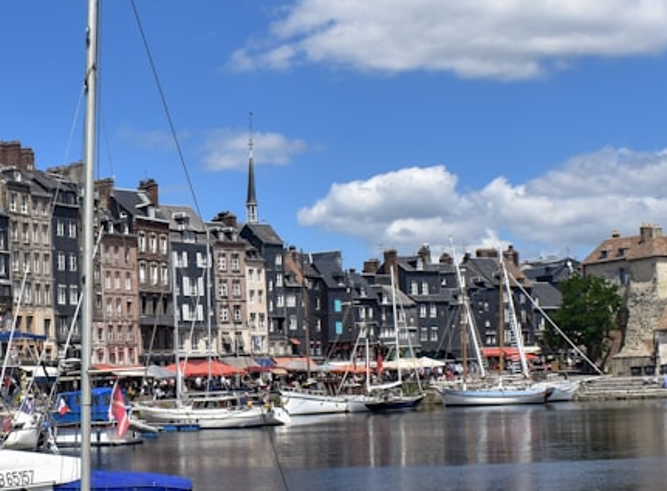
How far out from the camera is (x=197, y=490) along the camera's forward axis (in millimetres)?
51828

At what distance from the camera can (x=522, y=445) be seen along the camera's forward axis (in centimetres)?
7244

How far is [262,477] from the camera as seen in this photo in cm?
5631

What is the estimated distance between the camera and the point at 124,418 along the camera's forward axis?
86.9ft

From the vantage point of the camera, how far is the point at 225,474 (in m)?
58.5

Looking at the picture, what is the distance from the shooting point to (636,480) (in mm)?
51528

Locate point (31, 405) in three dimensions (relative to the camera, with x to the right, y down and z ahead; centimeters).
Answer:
(-774, 410, 3359)

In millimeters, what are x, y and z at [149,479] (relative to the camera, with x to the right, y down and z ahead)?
(-2952, 3753, 21105)

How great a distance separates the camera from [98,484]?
20.0 meters

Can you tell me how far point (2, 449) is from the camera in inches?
807

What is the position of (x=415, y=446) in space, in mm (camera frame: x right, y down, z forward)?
(4441, 11016, 73093)

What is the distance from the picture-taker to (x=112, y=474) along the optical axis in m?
20.8
